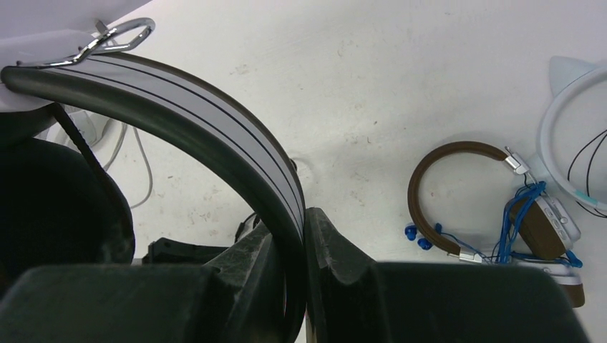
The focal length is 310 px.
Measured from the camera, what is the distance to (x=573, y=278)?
0.326m

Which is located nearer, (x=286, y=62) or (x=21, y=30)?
(x=286, y=62)

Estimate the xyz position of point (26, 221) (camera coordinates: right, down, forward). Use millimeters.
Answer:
(-127, 23, 142)

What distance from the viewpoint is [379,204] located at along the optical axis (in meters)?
0.462

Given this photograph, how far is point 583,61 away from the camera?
0.370 metres

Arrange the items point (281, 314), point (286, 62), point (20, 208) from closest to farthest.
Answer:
point (281, 314), point (20, 208), point (286, 62)

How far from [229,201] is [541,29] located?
0.519 metres

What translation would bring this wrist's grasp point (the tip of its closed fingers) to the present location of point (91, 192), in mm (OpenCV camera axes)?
(-111, -7, 18)

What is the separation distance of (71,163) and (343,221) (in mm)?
381

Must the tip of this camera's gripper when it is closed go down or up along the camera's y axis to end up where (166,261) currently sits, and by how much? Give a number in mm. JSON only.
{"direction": "down", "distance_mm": 80}

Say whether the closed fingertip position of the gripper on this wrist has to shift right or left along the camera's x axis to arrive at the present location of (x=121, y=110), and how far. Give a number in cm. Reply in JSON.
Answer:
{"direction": "left", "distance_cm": 4.3}

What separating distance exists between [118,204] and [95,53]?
10.7 cm

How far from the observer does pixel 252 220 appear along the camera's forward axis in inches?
21.13

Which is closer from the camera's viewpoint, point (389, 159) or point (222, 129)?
point (222, 129)

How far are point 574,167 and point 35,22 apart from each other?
957mm

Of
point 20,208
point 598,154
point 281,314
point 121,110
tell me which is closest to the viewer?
point 121,110

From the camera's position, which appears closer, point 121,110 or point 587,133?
point 121,110

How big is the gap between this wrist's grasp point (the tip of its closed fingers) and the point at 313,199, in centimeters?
35.1

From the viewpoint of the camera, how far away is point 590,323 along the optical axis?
1.228ft

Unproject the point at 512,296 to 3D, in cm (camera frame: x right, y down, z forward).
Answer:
(2.2, 1.3, 3.1)

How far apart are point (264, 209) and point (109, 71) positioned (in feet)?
0.192

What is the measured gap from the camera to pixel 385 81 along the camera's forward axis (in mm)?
459

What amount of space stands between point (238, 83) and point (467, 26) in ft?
1.187

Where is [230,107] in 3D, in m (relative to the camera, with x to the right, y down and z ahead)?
(-0.024, -0.021, 0.104)

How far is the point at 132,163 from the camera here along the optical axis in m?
0.632

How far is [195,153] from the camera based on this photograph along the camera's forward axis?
0.085 meters

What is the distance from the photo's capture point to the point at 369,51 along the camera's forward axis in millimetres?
467
